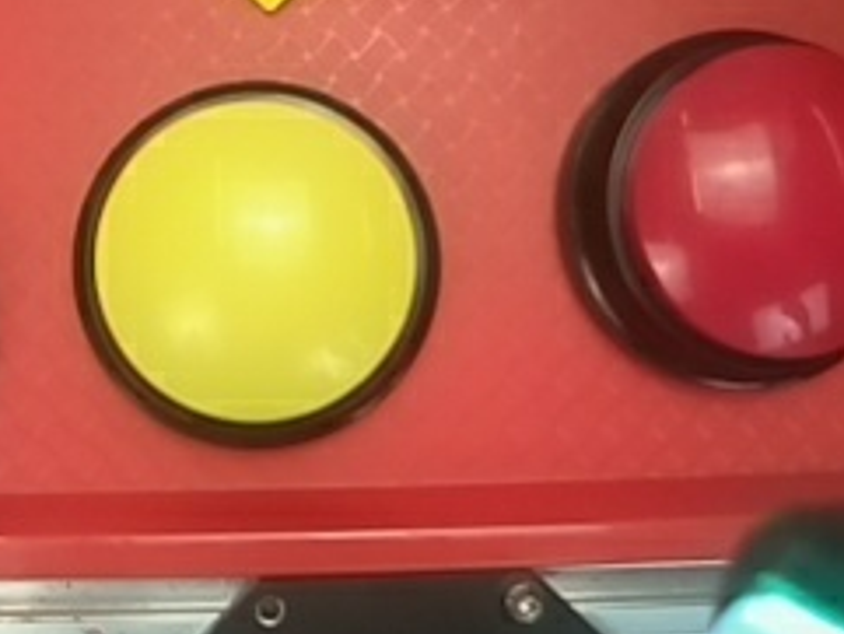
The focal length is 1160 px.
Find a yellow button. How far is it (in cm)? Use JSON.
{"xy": [253, 267], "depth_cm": 25.2}
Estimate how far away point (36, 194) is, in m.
0.287
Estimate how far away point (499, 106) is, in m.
0.289
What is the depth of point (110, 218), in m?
0.254
